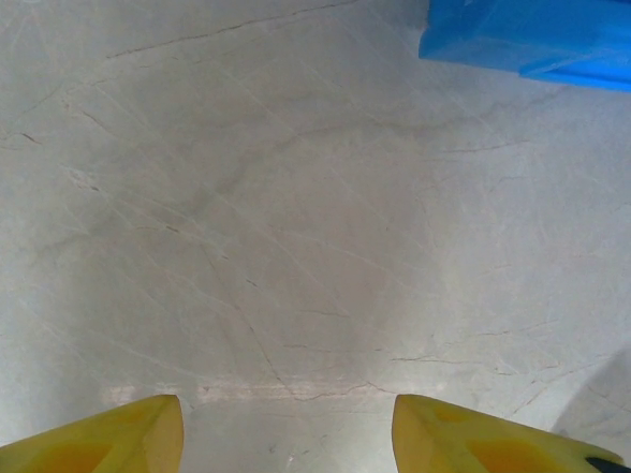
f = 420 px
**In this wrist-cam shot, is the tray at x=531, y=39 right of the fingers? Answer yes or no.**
yes

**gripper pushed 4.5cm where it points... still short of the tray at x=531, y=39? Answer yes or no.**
yes

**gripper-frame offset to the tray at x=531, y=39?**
7.1cm right; 7.7cm up; 6.8cm forward

